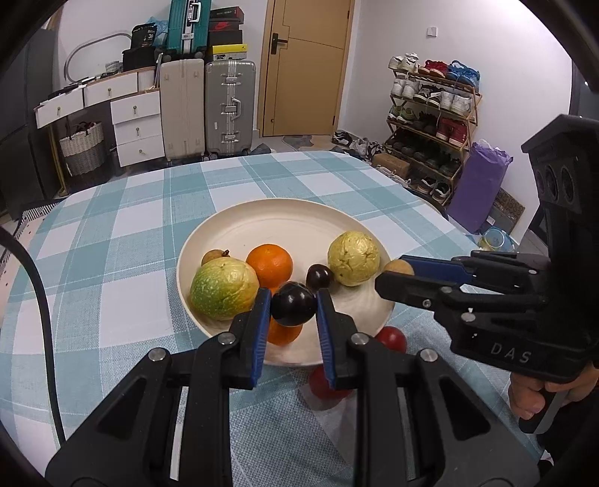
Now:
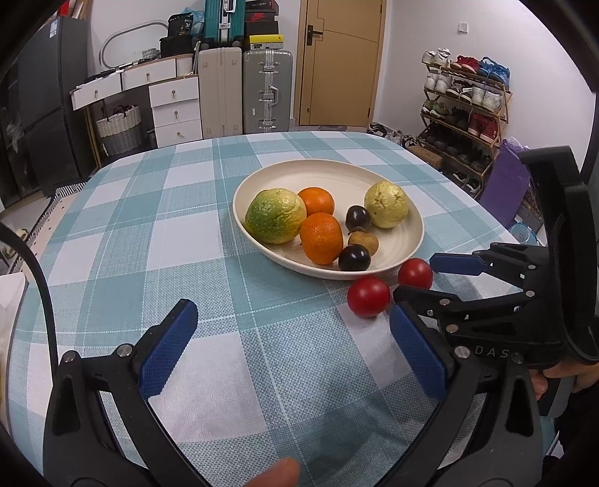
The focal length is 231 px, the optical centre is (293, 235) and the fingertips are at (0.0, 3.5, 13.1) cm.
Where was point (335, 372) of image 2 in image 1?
[302, 456]
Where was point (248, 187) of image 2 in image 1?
[194, 245]
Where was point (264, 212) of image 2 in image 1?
[207, 294]
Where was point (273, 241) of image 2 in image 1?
[223, 319]
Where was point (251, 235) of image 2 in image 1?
[196, 316]
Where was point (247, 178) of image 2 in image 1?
[195, 230]
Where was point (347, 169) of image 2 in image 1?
[310, 207]
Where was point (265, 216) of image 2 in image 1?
[208, 298]
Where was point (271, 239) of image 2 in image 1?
[220, 318]
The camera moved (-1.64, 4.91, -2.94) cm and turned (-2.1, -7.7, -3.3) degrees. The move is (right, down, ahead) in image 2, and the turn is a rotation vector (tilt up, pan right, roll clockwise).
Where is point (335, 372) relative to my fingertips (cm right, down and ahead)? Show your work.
Match in image 1: (302, 456)
Lens distortion: too large to triangulate
Estimated depth ≈ 12.8 cm
Right of the camera ≈ 2.7 cm
Down from the camera ≈ 8.9 cm
From the fingertips = (right, down, depth) - fingertips = (2.7, 8.9, 12.8) - (0.0, 3.5, 13.1) = (2.7, 5.4, -0.3) cm
Is that point where the fingertips would close? no
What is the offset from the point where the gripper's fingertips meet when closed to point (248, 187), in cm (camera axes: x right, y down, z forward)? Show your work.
Match in image 1: (194, 245)
Lens distortion: small
Corrected for the turn = (194, 245) rotated by (2.1, 7.7, 3.3) degrees = (229, 232)
Disparity in y = 232 - 187 = 45 px
Pixels from centre = 232 - 235 = -3 px
Depth = (focal length * move down - pixels from centre * move ahead) / disparity = (231 * 4.91 - (-3) * (-2.94)) / 45 = (1134.21 - 8.82) / 45 = 1125.39 / 45 = 25.0 cm
Right of the camera ≈ -5.0 cm
Down from the camera ≈ -5.3 cm
From the fingertips = (right, down, depth) - fingertips = (-5.0, -5.3, 25.0) - (0.0, 3.5, 13.1) = (-5.0, -8.8, 11.9) cm
Is that point where the fingertips would close? no
